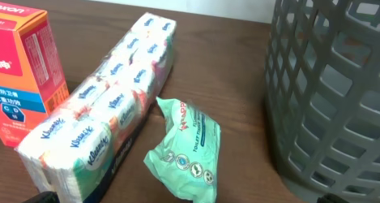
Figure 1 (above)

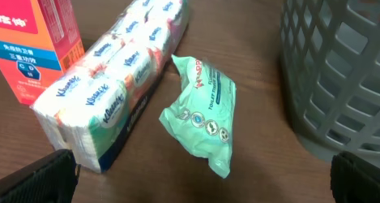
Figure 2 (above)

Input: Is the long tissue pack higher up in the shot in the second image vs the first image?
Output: yes
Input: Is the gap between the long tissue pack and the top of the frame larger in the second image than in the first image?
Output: no
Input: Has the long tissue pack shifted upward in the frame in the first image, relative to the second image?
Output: no
